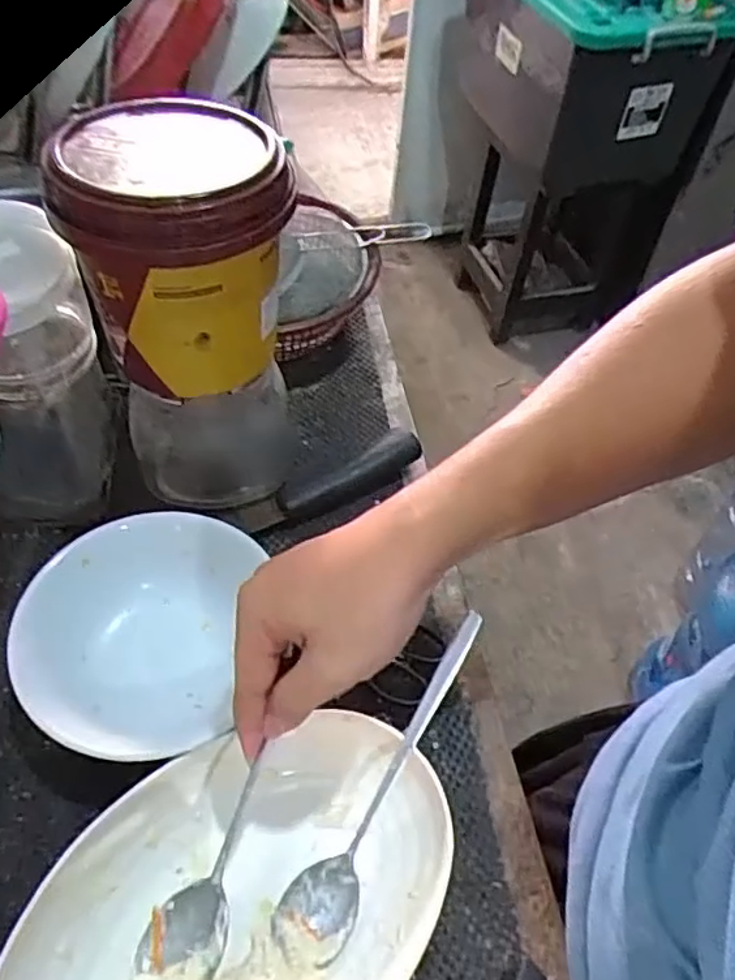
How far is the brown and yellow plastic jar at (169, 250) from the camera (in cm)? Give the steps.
Endpoints: (175, 98), (175, 401)
True span ≈ 17.8 cm
Apparent span = 401 − 98 = 303 px
Focal length ≈ 740 px
Distance from the camera = focal length × true span / apparent span = 740 × 17.8 / 303 = 43.5 cm
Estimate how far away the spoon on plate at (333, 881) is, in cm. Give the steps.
Endpoints: (472, 610), (295, 965)
True span ≈ 21.7 cm
Apparent span = √((472 − 295)² + (965 − 610)²) = 397 px
Distance from the camera = focal length × true span / apparent span = 740 × 21.7 / 397 = 40.4 cm
